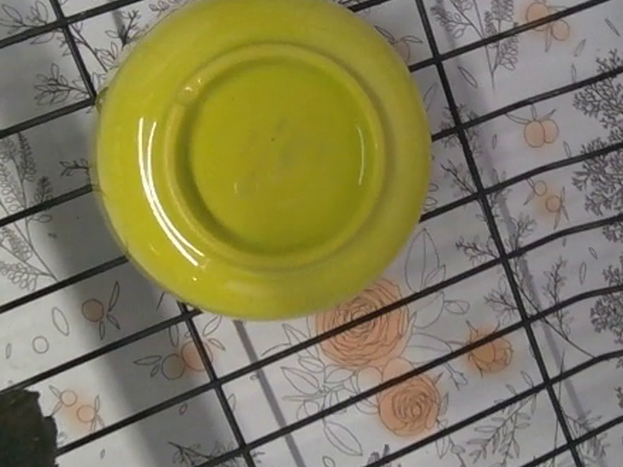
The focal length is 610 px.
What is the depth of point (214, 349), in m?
0.235
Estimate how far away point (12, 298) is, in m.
0.222
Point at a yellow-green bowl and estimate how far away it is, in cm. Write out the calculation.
Location: (263, 142)
Endpoints: (95, 154), (429, 154)
Apparent size = 429 - 95 = 334 px
Actual size ~ 9.2 cm
Distance = focal length * actual size / apparent size = 610 * 9.2 / 334 = 16.8 cm
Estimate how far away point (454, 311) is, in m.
0.250
